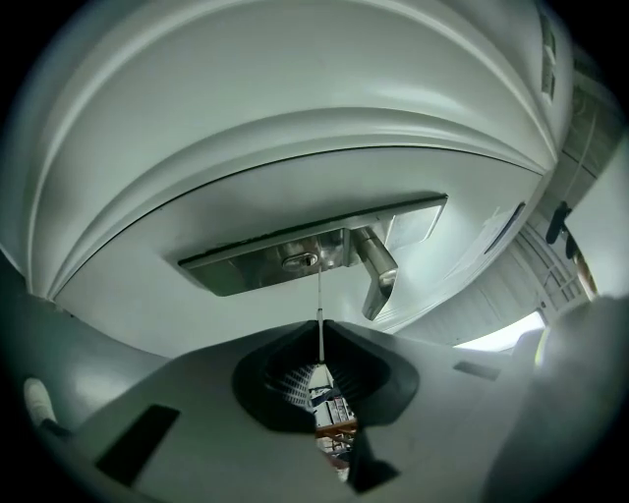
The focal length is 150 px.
camera depth of the spot at x=267, y=161 = 3.5 in
the spot at x=325, y=240 camera distance = 5.6 in
measured depth of the spot at x=386, y=320 = 30.0 in
nearer to lens (the spot at x=302, y=250 / the spot at x=389, y=246) = the spot at x=302, y=250
farther of the spot at x=354, y=158 and the spot at x=393, y=198 = the spot at x=393, y=198
line length the spot at x=386, y=320 to the spot at x=389, y=246 = 30.9 in
